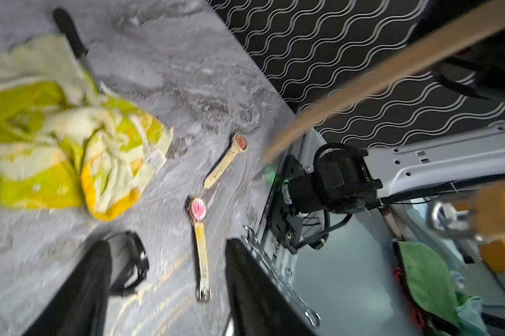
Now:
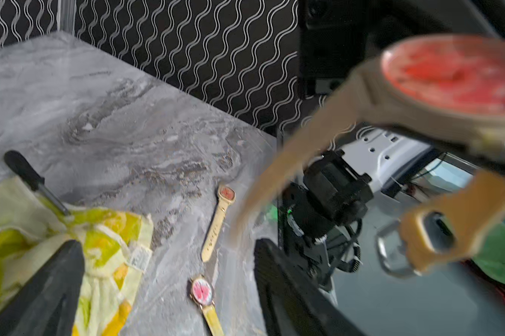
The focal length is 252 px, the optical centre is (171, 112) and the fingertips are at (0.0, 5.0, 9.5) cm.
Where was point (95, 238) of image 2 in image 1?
[126, 126]
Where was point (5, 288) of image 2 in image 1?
[42, 132]
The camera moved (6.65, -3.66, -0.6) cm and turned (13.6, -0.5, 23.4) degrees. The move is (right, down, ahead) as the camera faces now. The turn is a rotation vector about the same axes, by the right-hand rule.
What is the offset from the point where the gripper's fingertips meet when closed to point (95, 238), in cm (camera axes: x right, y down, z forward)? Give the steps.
Same point in image 1: (126, 126)
Lens distortion: small
Without the rotation = (126, 126) rotated by (-13.6, 0.5, -23.4) degrees = (148, 204)
Shift in x = 148 - 95 = 53 px
Pixels from centre = 148 - 171 = -23 px
Depth = (focal length * move right - pixels from centre * move ahead) / shift = (252 * 6.65 - (-23) * (-0.6)) / 53 = (1675.8 - 13.8) / 53 = 1662 / 53 = 31.4 cm
Right of the camera ≈ -9.5 cm
Down from the camera ≈ 14.8 cm
From the fingertips = (right, down, depth) - fingertips = (-9.5, 14.8, 31.4) - (0.0, 5.0, 9.5) = (-9.5, 9.8, 21.9) cm
Between the fingers? no
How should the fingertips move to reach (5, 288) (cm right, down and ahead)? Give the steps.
Same point in image 1: (42, 132)
Lens distortion: small
Without the rotation = (42, 132) rotated by (-13.6, 0.5, -23.4) degrees = (68, 247)
Shift in x = 68 - 5 = 63 px
Pixels from centre = 68 - 171 = -103 px
Depth = (focal length * move right - pixels from centre * move ahead) / shift = (252 * 6.65 - (-103) * (-0.6)) / 63 = (1675.8 - 61.8) / 63 = 1614 / 63 = 25.6 cm
Right of the camera ≈ -16.9 cm
Down from the camera ≈ 16.8 cm
From the fingertips = (right, down, depth) - fingertips = (-16.9, 16.8, 25.6) - (0.0, 5.0, 9.5) = (-16.9, 11.8, 16.1) cm
Between the fingers? no
